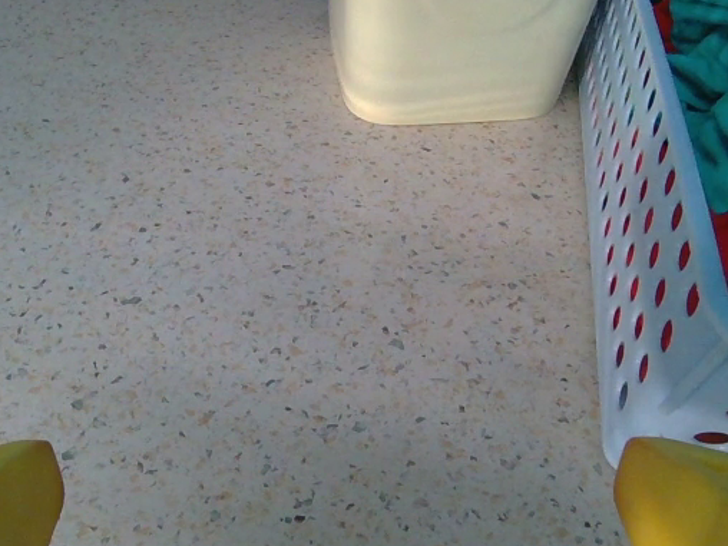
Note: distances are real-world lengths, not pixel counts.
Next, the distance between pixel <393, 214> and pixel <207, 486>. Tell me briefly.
Around 136 mm, point to point.
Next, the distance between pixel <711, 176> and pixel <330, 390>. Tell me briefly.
Around 165 mm, point to point.
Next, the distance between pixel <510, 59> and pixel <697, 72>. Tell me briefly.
Around 84 mm, point to point.
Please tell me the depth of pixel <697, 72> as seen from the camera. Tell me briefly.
264 mm from the camera.
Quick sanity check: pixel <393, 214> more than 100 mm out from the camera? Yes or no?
Yes.
